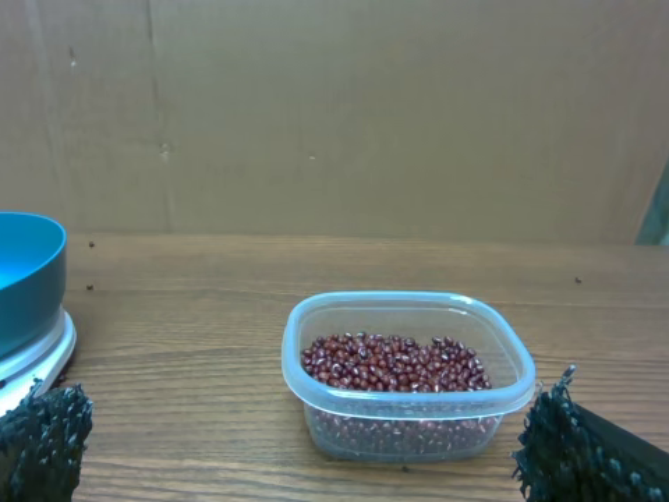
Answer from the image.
Camera-to-pixel (x=485, y=67) range? No need to be exact. Answer: 55 centimetres
Measured from the camera, is pixel (x=517, y=49) farther than pixel (x=272, y=452)? (Y/N) Answer: Y
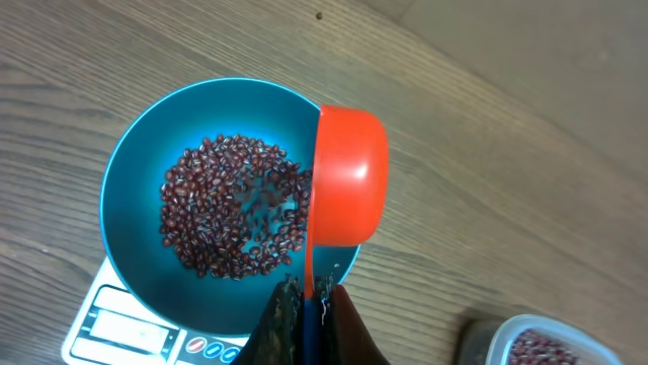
Camera-to-pixel (x=400, y=341) range? No need to be exact. Answer: 33 centimetres
Measured from the camera, is pixel (x=509, y=65) farther than pixel (x=419, y=153)? (Y/N) Answer: Y
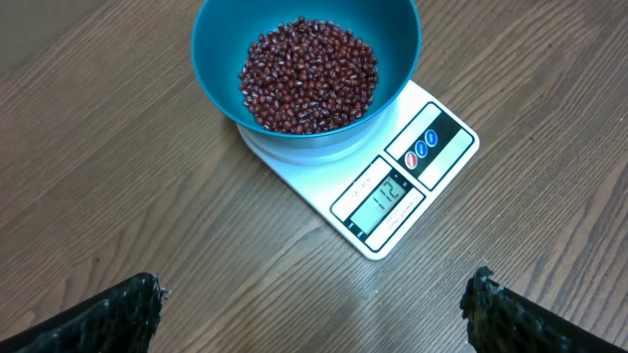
Camera-to-pixel (x=173, y=164) range? No need to be exact. Answer: 32 centimetres
Measured from the camera, is pixel (x=321, y=147) farther than pixel (x=15, y=178)? (Y/N) Answer: N
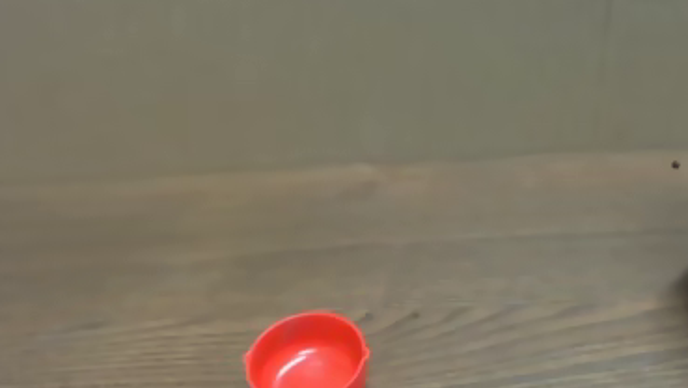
Camera-to-pixel (x=426, y=370) range? No need to be exact. Answer: 34 centimetres
